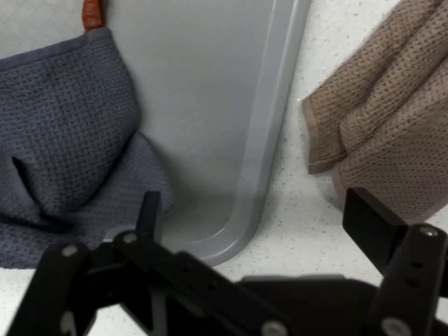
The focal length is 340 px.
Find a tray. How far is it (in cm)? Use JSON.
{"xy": [209, 94], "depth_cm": 26.4}
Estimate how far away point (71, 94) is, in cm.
23.3
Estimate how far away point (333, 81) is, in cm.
25.9
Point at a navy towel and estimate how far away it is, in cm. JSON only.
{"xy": [55, 102], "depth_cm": 23.0}
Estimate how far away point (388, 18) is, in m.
0.250
